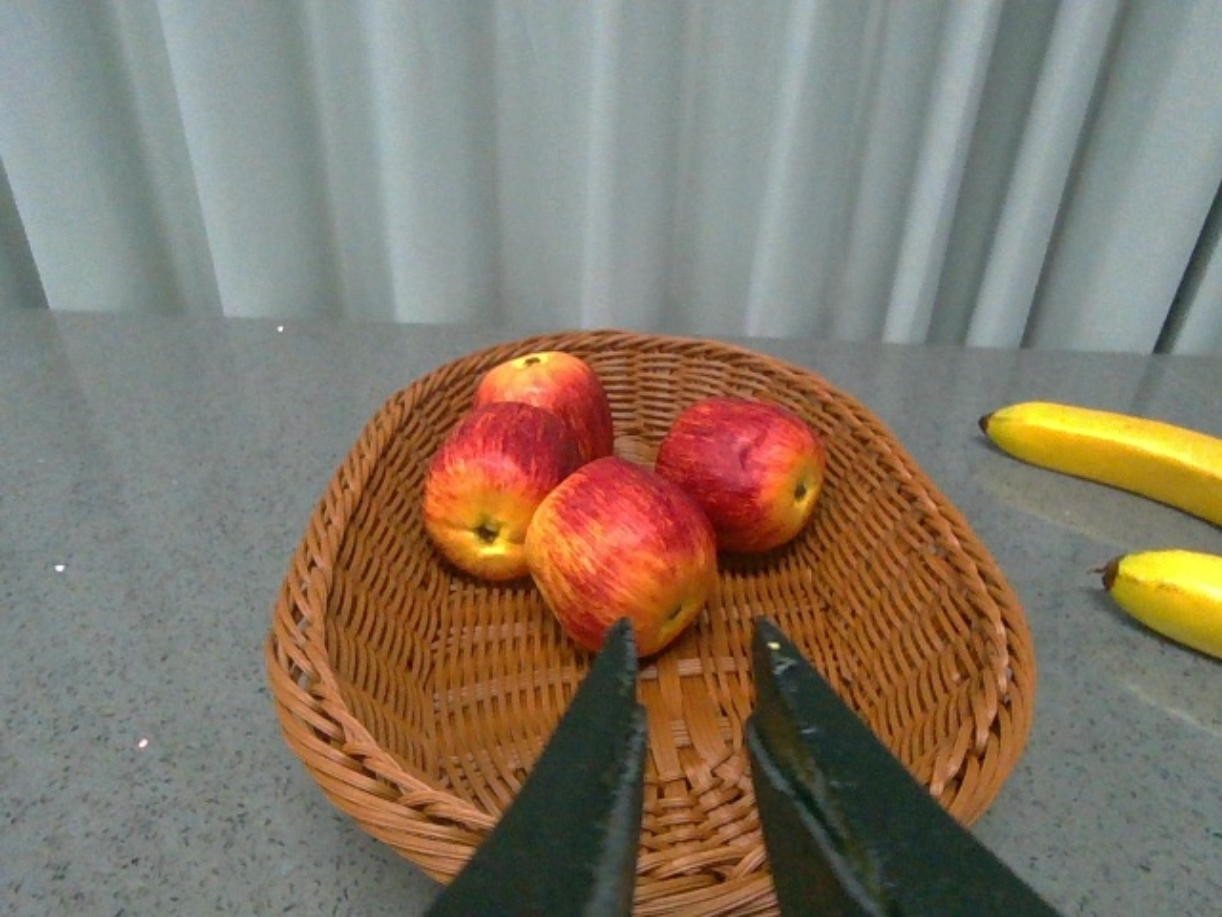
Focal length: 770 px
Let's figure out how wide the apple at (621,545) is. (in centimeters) 6.9 centimeters.
